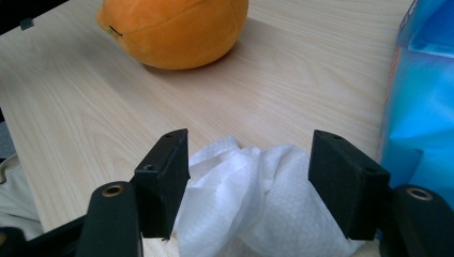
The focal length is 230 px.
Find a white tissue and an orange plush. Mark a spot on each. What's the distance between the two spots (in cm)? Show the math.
White tissue: pixel (254, 213), depth ~ 12.9 cm
Orange plush: pixel (177, 34), depth ~ 19.4 cm
Difference across the image ~ 13.8 cm
Depth difference = 19.4 - 12.9 = 6.5 cm
Total distance = sqrt(difference across the image**2 + depth difference**2) = sqrt(13.8**2 + 6.5**2) = 15.3 cm
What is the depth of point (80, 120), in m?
0.24
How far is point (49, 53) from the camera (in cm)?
35.0
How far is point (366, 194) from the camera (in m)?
0.07
